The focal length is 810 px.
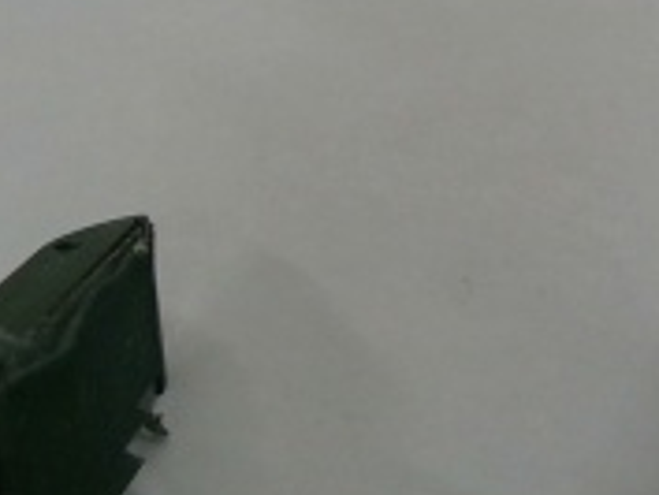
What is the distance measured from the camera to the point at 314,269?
11.3 cm

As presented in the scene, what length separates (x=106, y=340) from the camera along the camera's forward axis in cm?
7.7

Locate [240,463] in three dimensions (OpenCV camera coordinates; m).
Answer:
(-0.011, 0.027, 0.103)

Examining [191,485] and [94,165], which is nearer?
[191,485]

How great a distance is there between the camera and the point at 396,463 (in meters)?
0.101

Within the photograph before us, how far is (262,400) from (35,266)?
0.038m

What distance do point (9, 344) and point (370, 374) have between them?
5.1 cm

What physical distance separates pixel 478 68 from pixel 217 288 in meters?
0.053

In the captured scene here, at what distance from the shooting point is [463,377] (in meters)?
0.105

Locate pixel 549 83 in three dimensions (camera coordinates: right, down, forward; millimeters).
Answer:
(35, -26, 124)

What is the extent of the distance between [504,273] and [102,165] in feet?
0.200

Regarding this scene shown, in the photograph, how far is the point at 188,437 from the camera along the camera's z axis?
104 mm

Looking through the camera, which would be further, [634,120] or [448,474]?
[634,120]

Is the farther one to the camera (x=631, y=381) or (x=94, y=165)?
(x=94, y=165)

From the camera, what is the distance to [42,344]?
0.066 m

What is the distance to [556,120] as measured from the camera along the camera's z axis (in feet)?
0.397

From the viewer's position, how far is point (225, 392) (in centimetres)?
10.7

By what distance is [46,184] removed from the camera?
4.82 inches

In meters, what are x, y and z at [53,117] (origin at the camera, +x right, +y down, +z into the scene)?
(-0.042, -0.020, 0.128)

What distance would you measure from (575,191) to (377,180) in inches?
1.14
